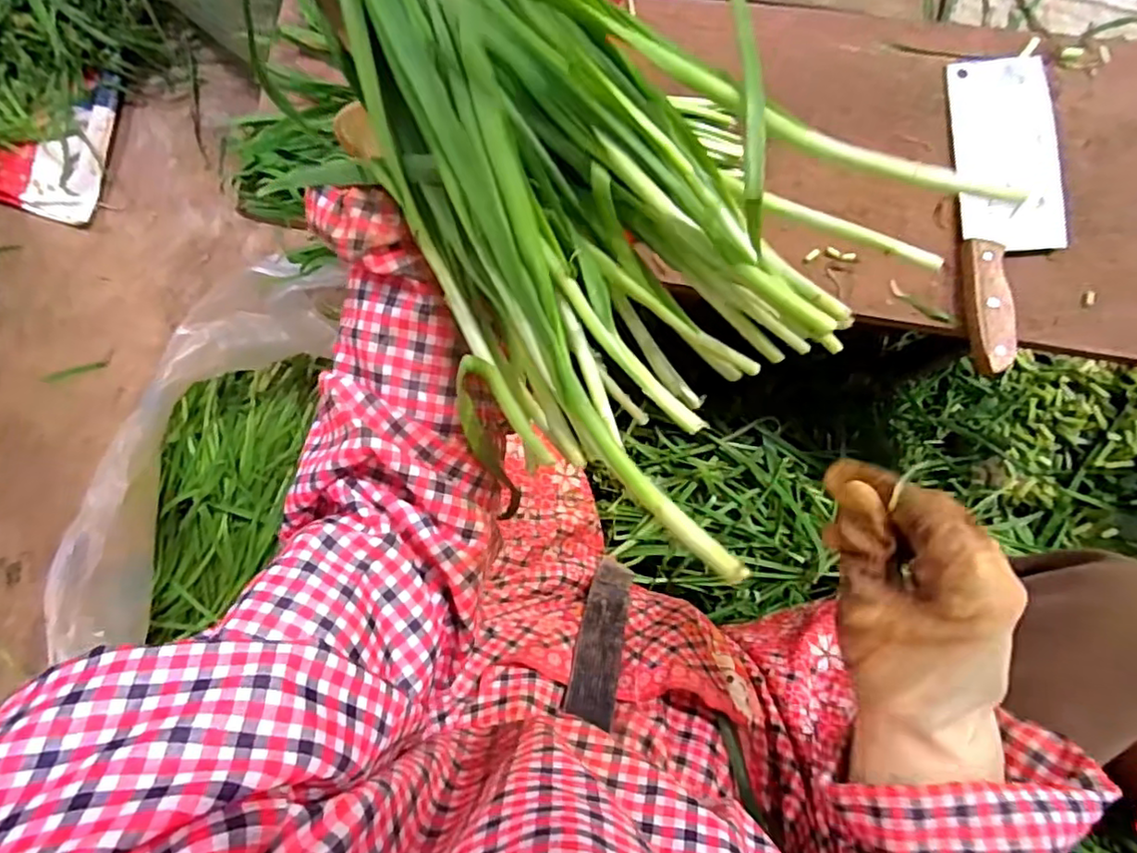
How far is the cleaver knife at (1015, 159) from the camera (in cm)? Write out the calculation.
Edges: (981, 59), (1005, 371)
Real size across the line of sight ≈ 26.3 cm
Apparent size = sqrt((1005 - 981)^2 + (371 - 59)^2) = 313 px
Focal length ≈ 610 px
Distance = focal length * real size / apparent size = 610 * 26.3 / 313 = 51.3 cm
